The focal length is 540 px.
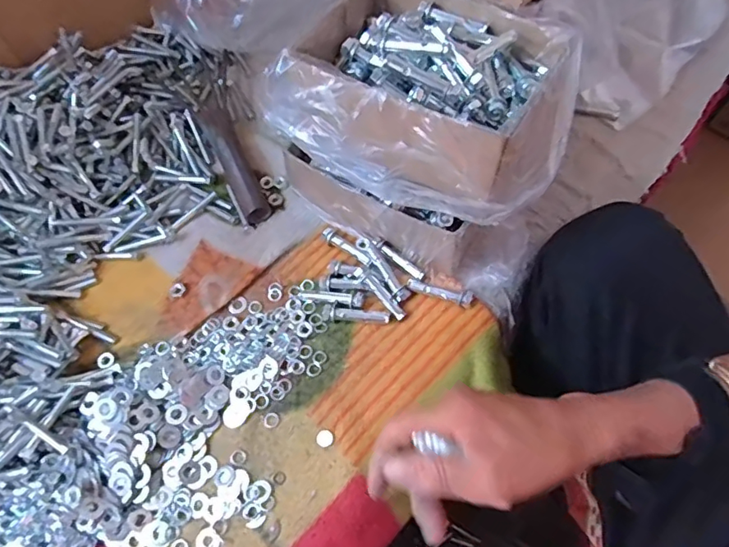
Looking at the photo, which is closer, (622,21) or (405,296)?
(405,296)

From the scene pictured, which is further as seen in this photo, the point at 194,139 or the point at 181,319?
the point at 194,139

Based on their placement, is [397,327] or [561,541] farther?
[561,541]

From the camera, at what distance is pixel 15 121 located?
1.604ft

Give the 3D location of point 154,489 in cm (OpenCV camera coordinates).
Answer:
(-15.8, 16.2, 40.3)

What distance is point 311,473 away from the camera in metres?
0.41

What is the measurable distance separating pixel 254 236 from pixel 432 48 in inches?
9.05

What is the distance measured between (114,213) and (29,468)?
226 mm

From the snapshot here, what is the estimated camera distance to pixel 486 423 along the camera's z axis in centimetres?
28.9

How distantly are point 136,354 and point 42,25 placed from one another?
1.130ft

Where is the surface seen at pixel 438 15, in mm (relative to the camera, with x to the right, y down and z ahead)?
(59, -204, 423)

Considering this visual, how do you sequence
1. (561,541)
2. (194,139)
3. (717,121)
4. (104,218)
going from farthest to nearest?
(717,121)
(561,541)
(194,139)
(104,218)

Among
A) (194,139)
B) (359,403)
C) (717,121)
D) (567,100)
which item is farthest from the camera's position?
(717,121)

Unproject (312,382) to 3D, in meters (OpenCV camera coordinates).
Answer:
(-0.043, 0.089, 0.437)

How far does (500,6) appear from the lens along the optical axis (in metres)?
0.40

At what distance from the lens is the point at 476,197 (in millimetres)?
378

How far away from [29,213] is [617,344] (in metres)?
0.51

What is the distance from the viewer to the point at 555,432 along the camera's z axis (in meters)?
0.29

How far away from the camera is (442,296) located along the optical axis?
461 millimetres

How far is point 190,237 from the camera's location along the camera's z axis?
0.51 m

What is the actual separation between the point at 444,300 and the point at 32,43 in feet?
1.56

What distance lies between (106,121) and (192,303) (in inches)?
7.98

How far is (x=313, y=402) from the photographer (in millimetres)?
430
